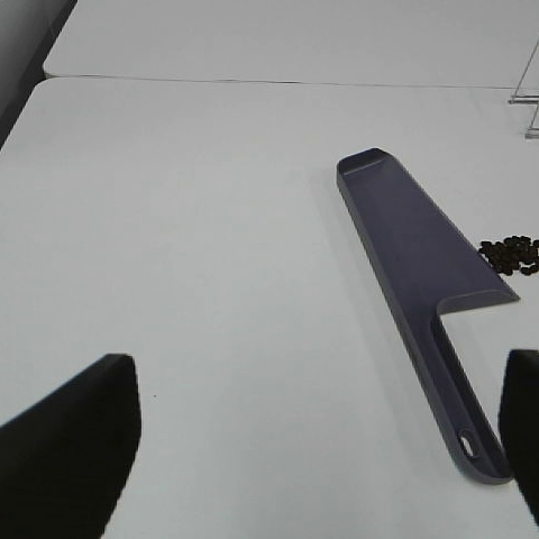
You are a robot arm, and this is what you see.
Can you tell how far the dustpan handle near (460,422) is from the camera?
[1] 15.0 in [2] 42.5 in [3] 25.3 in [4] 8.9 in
1

